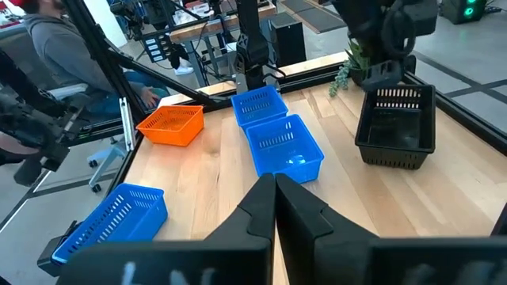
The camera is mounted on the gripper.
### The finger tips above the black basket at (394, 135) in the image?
No.

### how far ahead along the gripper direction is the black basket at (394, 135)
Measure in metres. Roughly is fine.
Something like 0.36 metres.

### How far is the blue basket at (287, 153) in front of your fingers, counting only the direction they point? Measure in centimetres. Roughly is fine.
Roughly 39 centimetres.

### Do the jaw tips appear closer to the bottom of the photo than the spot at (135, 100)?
Yes.

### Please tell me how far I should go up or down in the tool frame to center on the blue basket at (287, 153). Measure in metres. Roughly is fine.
The gripper should go 0.15 metres down.

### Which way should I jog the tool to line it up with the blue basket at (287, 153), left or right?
Right.

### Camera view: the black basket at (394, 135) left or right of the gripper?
From what I can see, right.

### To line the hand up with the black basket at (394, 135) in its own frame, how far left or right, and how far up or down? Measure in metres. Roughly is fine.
Go 0.25 metres right and 0.10 metres down.

